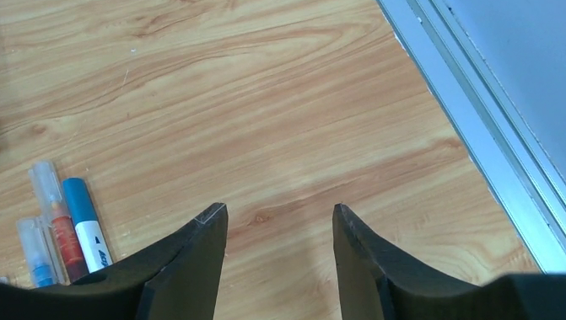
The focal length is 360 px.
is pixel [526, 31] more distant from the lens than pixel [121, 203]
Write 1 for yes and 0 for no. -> 1
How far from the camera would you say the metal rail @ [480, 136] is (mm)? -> 251 millimetres.
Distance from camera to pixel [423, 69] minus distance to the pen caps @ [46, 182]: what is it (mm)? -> 40 millimetres.
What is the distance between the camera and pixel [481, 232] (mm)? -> 225 millimetres.
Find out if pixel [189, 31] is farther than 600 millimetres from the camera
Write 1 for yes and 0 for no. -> 0
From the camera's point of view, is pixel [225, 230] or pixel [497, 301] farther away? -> Pixel [225, 230].
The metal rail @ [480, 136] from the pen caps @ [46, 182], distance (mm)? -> 289 millimetres.
